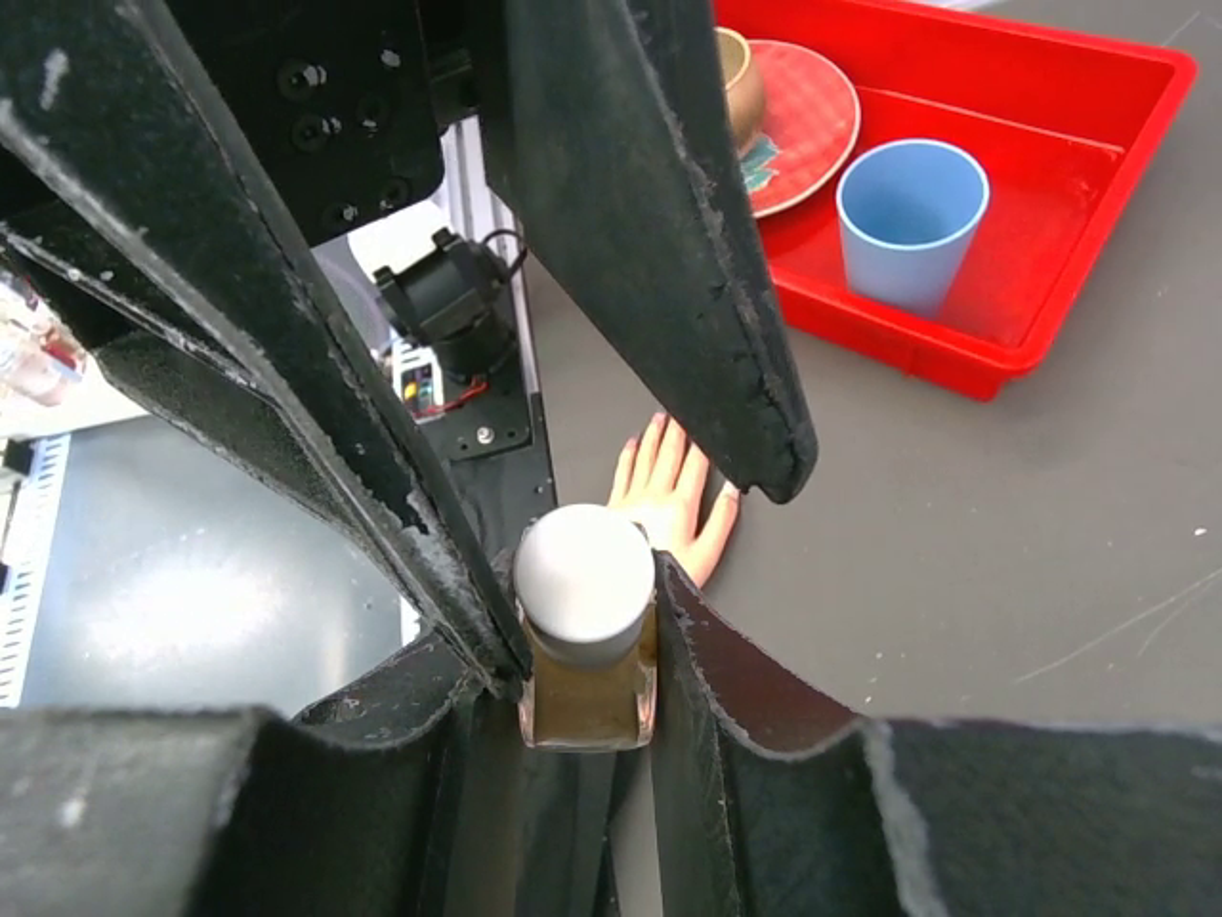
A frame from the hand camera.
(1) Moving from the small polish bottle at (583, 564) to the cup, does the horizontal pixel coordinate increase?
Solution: yes
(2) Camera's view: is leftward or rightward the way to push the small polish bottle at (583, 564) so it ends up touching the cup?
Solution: rightward
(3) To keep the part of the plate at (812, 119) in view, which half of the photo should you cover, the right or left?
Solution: left
